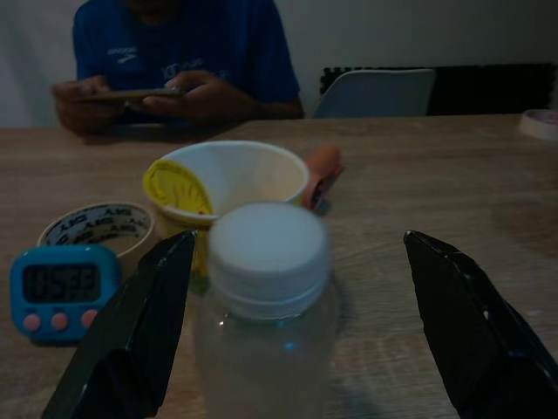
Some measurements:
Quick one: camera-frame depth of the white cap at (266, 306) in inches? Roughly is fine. 4
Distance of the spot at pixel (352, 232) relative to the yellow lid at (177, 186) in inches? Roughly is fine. 6
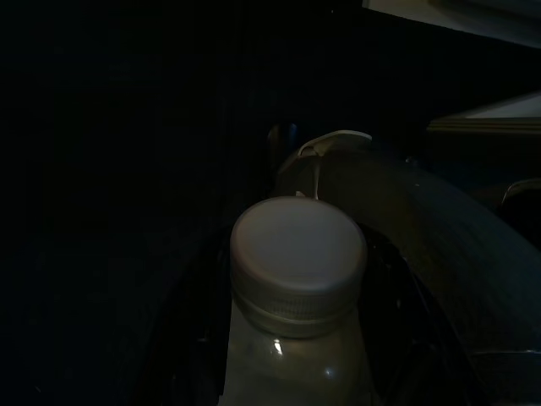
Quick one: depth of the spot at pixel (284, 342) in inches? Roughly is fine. 3
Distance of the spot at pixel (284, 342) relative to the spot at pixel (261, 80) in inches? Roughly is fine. 19
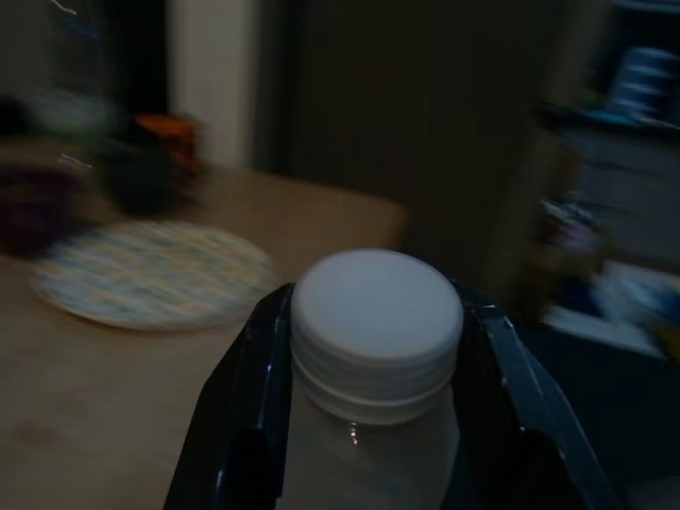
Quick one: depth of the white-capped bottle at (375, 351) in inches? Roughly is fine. 3
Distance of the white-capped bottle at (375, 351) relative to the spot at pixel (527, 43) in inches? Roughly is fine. 37
